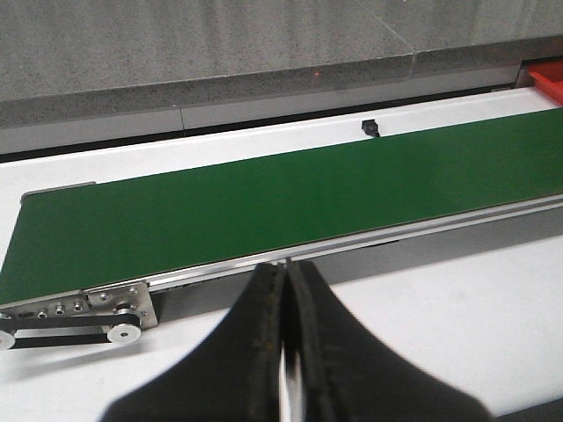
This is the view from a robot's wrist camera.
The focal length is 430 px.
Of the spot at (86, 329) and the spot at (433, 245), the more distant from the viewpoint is the spot at (433, 245).
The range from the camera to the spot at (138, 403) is 0.058 m.
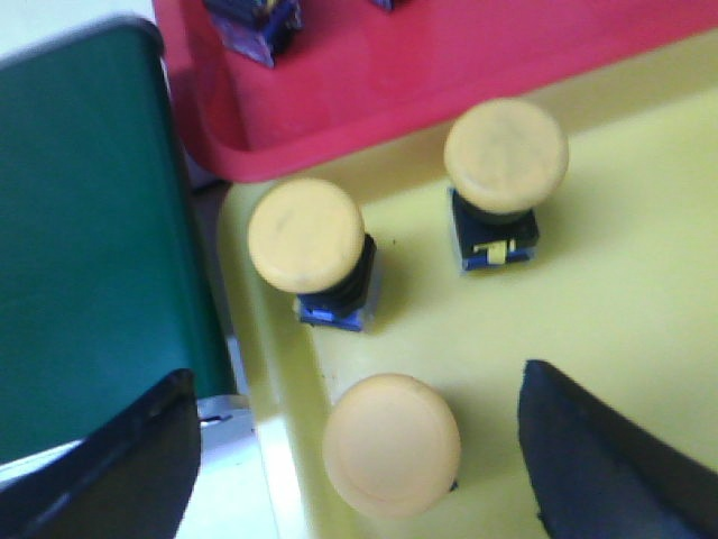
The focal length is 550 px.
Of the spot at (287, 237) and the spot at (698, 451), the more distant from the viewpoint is the spot at (698, 451).
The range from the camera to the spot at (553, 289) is 0.234 m.
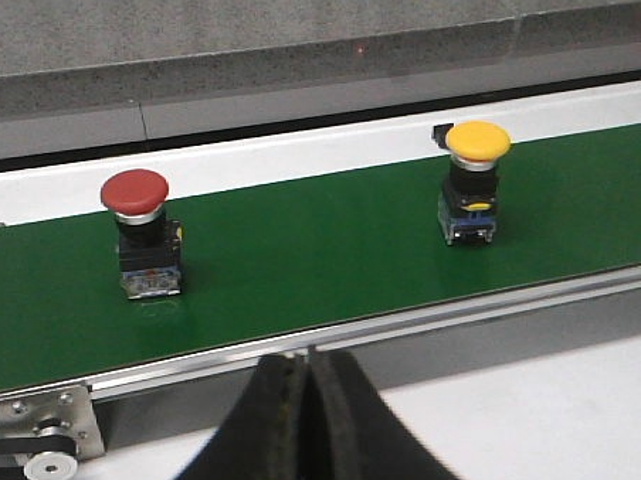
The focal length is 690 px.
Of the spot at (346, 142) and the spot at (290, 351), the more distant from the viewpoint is the spot at (346, 142).
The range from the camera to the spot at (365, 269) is 0.440 m.
